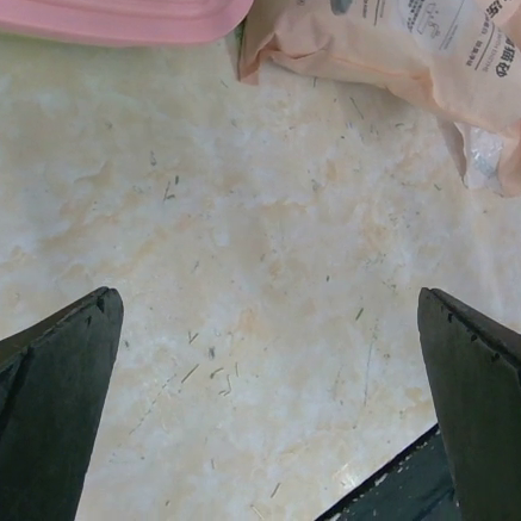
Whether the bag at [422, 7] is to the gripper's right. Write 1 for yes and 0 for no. 1
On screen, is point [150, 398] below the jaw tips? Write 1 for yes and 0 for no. 1
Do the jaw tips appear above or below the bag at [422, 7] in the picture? below
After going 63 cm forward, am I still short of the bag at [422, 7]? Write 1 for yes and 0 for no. 0
